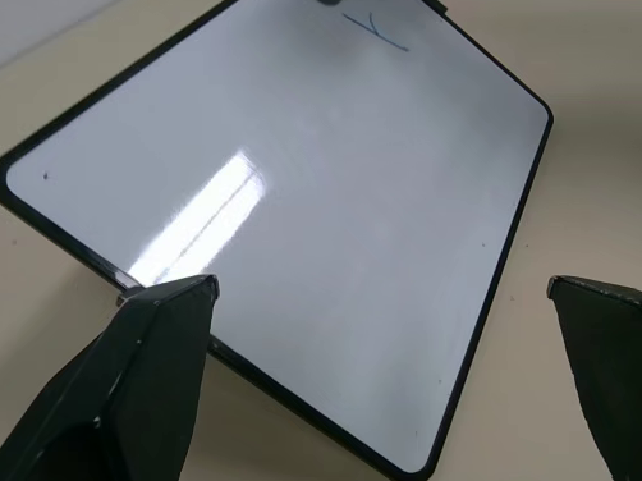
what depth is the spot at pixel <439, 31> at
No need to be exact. 33 centimetres
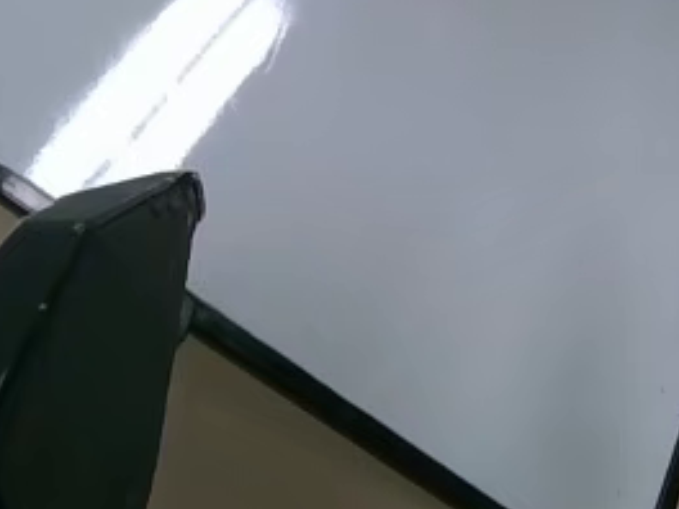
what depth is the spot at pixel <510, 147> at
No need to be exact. 23 centimetres
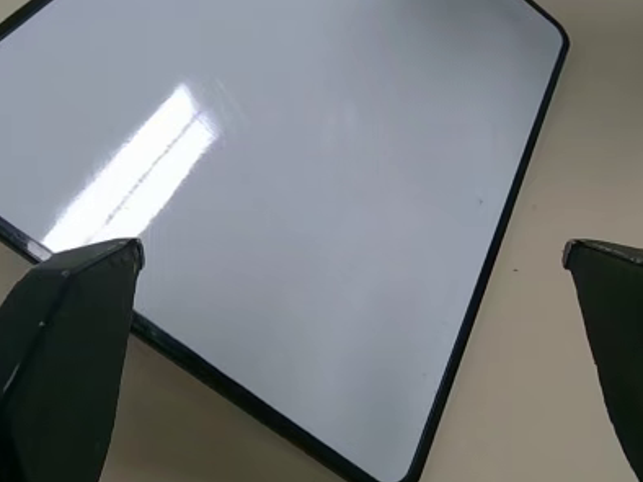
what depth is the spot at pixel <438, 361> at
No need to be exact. 24 centimetres
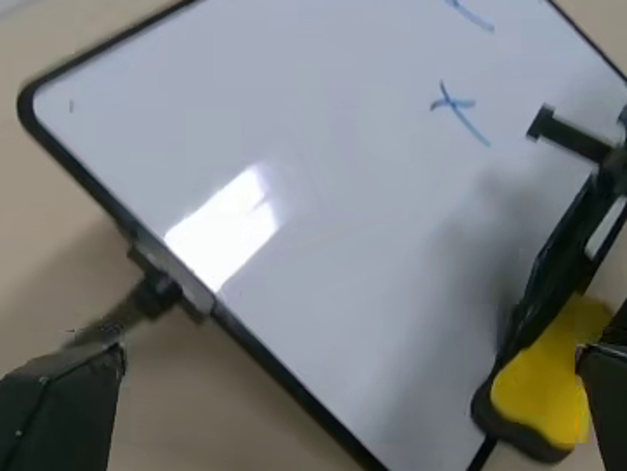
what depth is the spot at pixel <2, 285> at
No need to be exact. 36 centimetres
